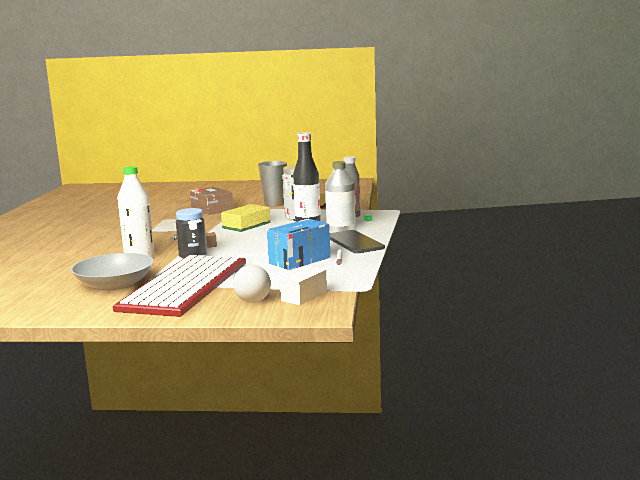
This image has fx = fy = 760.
The direct distance between the spot at (313,165) and the keyboard at (180,286) works out to 0.50 m.
Taking depth into account, the bottle at (340,199) and the phone at (356,241) are 0.13 m apart.
From the camera, the spot at (530,461) is more distant than the phone at (356,241) by 0.63 m.
In this image, the depth of the jar at (191,232) is roughly 1.58 m.
The keyboard at (180,286) lies at roughly 1.39 m from the camera.
The z-distance from the camera to the spot at (252,256) is 1.61 m.
How much farther the spot at (414,99) is than the spot at (313,165) from the camera: 3.40 m.
